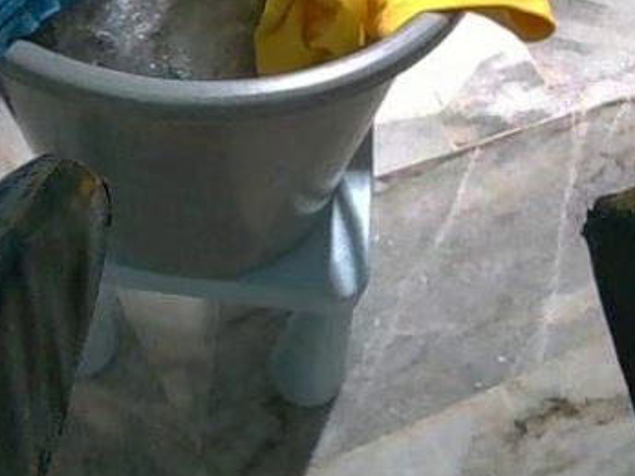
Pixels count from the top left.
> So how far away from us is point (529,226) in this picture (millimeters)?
approx. 1031 mm
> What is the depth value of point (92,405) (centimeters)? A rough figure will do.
approx. 86 cm
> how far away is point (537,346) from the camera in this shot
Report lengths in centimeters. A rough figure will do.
approx. 96 cm
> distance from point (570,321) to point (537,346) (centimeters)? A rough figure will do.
approx. 6 cm
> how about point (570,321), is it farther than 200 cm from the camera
nope
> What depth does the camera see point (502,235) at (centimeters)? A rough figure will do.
approx. 102 cm
